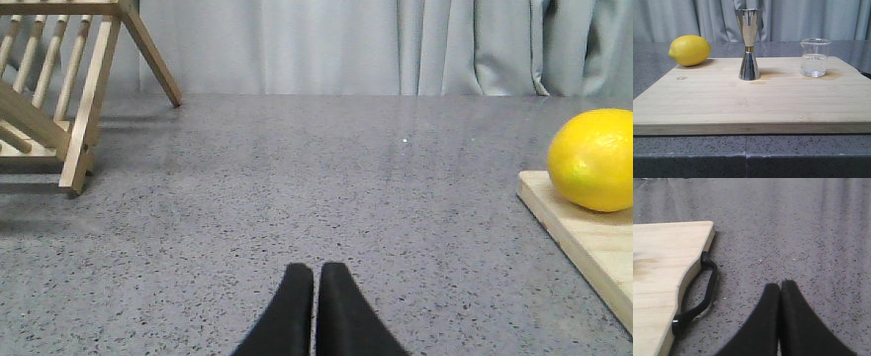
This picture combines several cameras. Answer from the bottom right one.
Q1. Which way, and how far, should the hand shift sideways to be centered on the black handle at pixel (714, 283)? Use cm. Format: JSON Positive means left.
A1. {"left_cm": 6.4}

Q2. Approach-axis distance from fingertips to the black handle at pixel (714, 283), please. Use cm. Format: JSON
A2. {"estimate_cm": 13.2}

